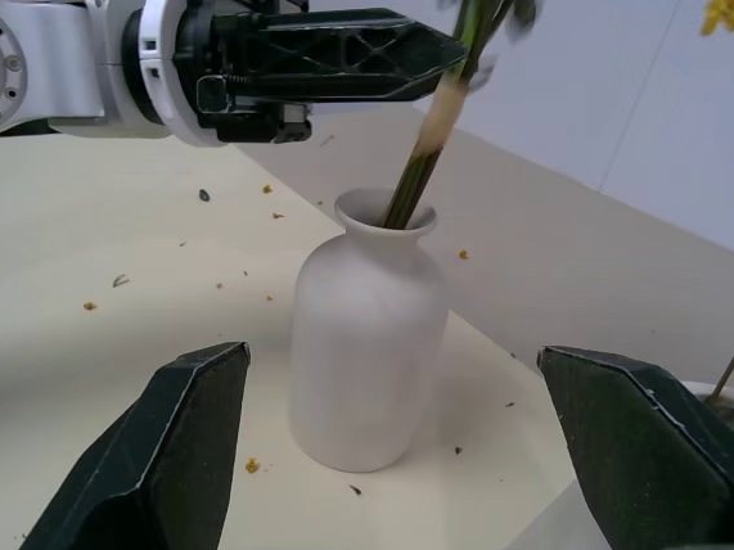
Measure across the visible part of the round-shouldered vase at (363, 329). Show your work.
Physical span ≈ 7.5 cm
Endpoints: (291, 325), (443, 334)
Apparent span = sqrt((443 - 291)^2 + (334 - 325)^2) = 152 px
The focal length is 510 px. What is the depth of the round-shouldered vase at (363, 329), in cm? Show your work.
Depth = focal length * physical span / apparent span = 510 * 7.5 / 152 = 25.2 cm
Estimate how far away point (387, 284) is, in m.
0.220
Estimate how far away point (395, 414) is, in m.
0.254
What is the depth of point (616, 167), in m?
0.642
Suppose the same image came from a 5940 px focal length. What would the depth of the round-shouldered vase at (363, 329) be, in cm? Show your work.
Depth = focal length * physical span / apparent span = 5940 * 7.5 / 152 = 293.1 cm
